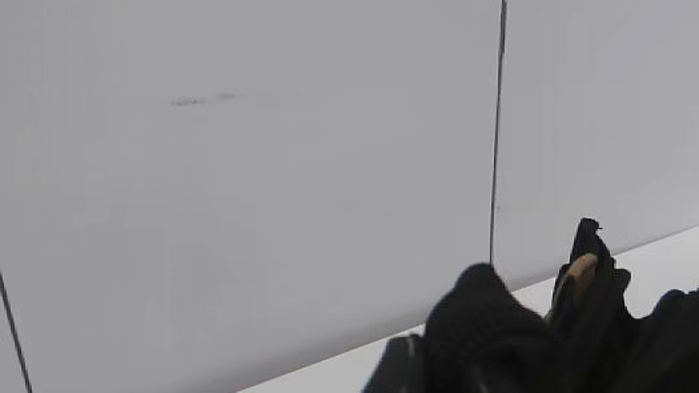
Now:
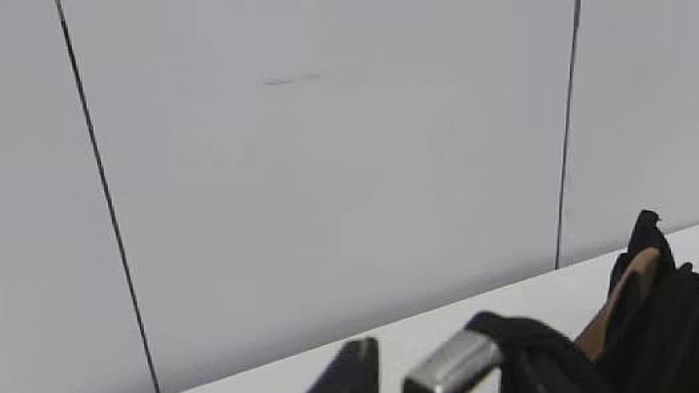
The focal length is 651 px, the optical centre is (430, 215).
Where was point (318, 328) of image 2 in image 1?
[235, 372]
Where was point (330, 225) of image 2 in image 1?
[248, 259]
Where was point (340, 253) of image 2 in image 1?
[258, 289]
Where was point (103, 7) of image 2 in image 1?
out of view
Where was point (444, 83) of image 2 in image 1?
[369, 106]
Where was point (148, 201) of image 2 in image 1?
[34, 234]
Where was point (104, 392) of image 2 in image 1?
out of view
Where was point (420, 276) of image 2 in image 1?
[346, 311]
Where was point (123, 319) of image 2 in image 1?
[4, 370]
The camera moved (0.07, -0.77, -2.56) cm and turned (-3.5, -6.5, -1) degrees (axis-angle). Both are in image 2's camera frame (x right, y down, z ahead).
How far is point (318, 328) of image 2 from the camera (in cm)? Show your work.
Same point in image 1: (235, 372)
Lens distortion: small
With the camera's turn undone = (235, 372) rotated by (3.5, 6.5, 1) degrees = (313, 324)
Parallax in x = 313 - 318 = -5 px, too small to triangulate
Depth by eye: about 54.0 cm
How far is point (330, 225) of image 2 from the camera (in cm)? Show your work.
Same point in image 1: (248, 259)
Lens distortion: small
With the camera's turn undone = (248, 259) rotated by (3.5, 6.5, 1) degrees = (325, 216)
Parallax in y = 216 - 225 = -9 px, too small to triangulate
Depth by eye: about 50.8 cm
